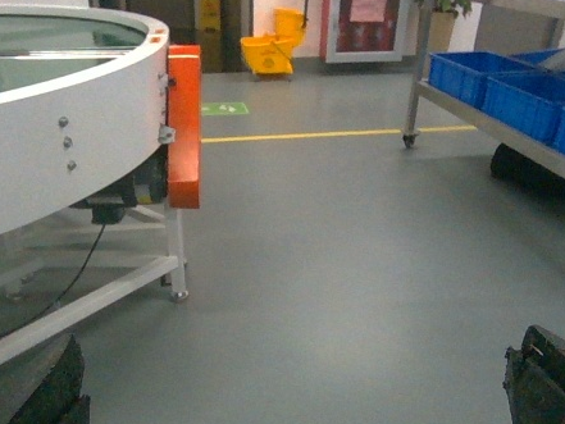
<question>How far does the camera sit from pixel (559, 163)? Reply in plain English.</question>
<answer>Pixel (559, 163) is at a depth of 1.947 metres.</answer>
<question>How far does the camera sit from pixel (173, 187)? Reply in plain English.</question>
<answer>Pixel (173, 187) is at a depth of 1.361 metres.</answer>
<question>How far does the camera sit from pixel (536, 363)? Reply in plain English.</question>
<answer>Pixel (536, 363) is at a depth of 0.096 metres.</answer>
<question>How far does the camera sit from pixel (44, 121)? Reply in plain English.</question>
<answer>Pixel (44, 121) is at a depth of 0.938 metres.</answer>
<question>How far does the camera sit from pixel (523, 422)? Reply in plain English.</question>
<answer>Pixel (523, 422) is at a depth of 0.107 metres.</answer>
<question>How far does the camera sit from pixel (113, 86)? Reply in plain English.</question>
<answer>Pixel (113, 86) is at a depth of 1.079 metres.</answer>
